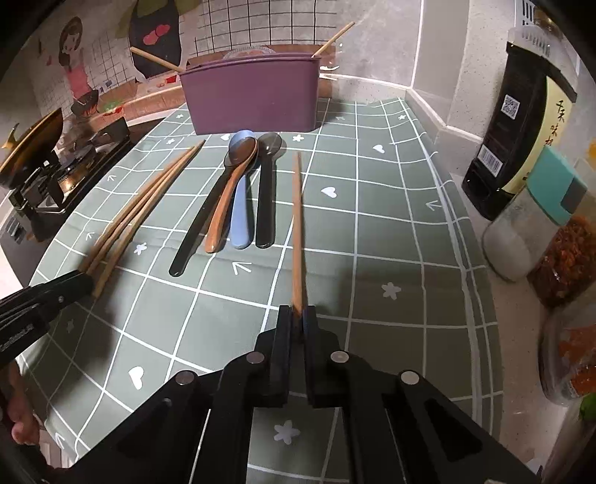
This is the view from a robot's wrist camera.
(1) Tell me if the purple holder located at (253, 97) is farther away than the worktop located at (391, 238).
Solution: yes
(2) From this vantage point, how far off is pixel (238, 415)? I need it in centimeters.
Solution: 5.3 centimetres
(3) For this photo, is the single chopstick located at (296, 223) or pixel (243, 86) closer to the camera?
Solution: the single chopstick located at (296, 223)
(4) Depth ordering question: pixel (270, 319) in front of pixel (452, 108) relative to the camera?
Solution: yes
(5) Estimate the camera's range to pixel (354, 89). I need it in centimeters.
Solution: 33.7 centimetres
